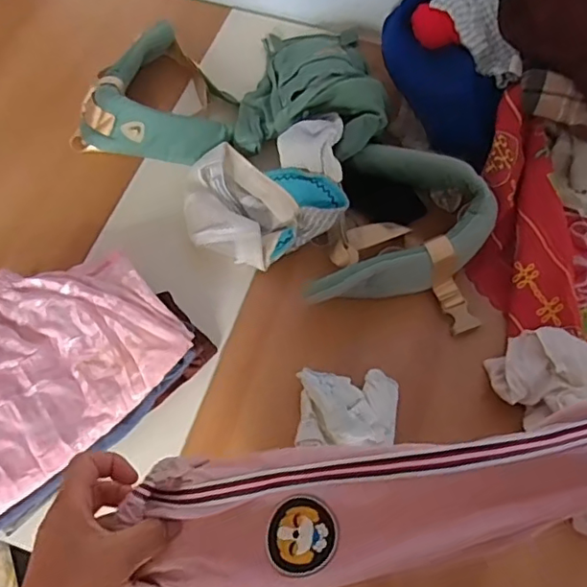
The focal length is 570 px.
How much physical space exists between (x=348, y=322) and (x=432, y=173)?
20.3 cm

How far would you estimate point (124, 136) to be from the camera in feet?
2.202

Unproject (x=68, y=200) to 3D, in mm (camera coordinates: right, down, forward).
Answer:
(-285, -117, 728)

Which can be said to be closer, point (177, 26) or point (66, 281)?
point (66, 281)

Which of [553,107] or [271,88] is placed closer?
[553,107]

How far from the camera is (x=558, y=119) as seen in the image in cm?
65.8

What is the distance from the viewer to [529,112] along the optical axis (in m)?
0.658

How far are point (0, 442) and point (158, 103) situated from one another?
0.528 metres

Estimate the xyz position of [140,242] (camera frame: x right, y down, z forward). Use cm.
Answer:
(-19.3, -6.5, 72.3)

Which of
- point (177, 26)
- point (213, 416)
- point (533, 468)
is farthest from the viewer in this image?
point (177, 26)

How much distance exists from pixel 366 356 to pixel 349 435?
0.379ft

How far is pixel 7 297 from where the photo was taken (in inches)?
23.95

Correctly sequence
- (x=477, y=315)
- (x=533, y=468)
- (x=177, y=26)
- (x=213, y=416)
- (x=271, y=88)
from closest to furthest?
(x=533, y=468)
(x=213, y=416)
(x=477, y=315)
(x=271, y=88)
(x=177, y=26)

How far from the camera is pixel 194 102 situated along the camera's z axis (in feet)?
2.766

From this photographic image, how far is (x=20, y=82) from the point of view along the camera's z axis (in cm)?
81.9

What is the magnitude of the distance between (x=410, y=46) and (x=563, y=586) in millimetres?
632

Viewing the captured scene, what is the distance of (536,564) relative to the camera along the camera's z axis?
1.737 ft

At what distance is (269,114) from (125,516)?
0.534 metres

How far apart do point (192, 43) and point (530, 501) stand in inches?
31.18

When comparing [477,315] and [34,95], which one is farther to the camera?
[34,95]

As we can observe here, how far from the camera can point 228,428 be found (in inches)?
23.59

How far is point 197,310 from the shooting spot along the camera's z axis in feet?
2.239

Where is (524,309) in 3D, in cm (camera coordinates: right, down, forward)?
(26.7, 1.8, 66.5)
